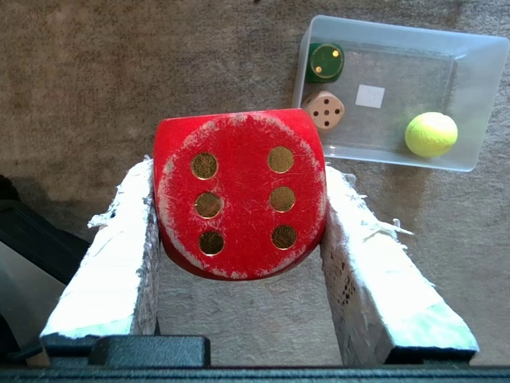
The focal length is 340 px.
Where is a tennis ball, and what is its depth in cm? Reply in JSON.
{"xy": [430, 134], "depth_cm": 48.7}
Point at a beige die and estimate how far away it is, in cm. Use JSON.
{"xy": [325, 109], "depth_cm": 48.5}
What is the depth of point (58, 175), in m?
0.559
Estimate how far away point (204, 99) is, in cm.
53.1
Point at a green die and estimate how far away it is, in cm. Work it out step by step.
Position in the image: (325, 61)
Endpoints: (324, 83), (325, 43)
Apparent size = sqrt((325 - 324)**2 + (83 - 43)**2) = 40 px
Physical size ~ 5.3 cm
Depth = focal length * physical size / apparent size = 340 * 5.3 / 40 = 45.0 cm
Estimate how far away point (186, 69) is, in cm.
52.2
